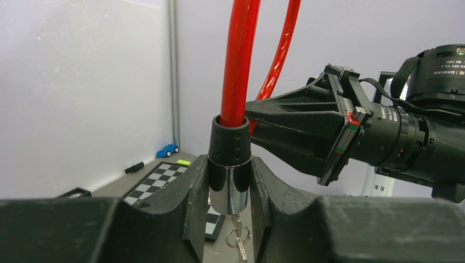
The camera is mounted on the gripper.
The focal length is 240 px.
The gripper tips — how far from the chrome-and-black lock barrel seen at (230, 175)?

0.02 m.

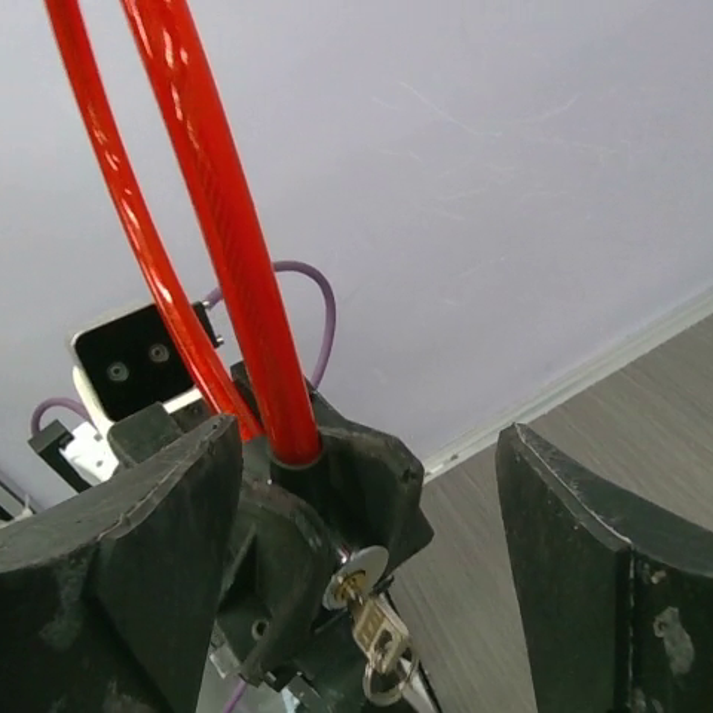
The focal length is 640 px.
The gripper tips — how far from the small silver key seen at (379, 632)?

0.07 m.

